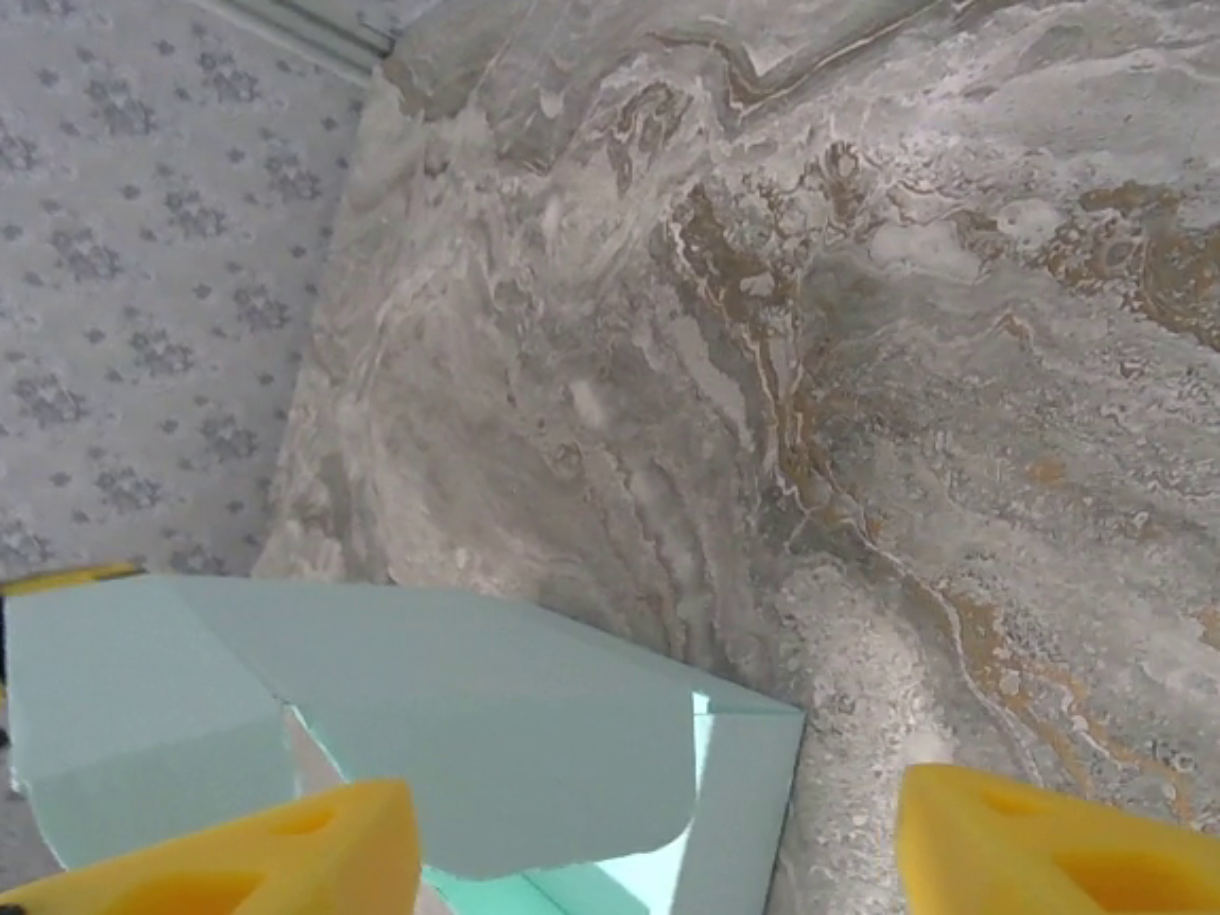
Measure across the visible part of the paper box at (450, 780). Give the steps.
Real size ≈ 19.8 cm
Edge pixels: (7, 649), (768, 874)
Size in the image = √((768 − 7)² + (874 − 649)²) = 794 px
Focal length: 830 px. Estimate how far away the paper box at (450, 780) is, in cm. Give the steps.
Depth = focal length × real size ÷ size in the image = 830 × 19.8 ÷ 794 = 20.7 cm
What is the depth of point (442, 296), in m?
0.486
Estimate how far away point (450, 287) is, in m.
0.479
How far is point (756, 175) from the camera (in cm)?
29.2
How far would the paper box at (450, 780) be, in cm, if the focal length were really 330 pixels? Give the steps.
Depth = focal length × real size ÷ size in the image = 330 × 19.8 ÷ 794 = 8.2 cm
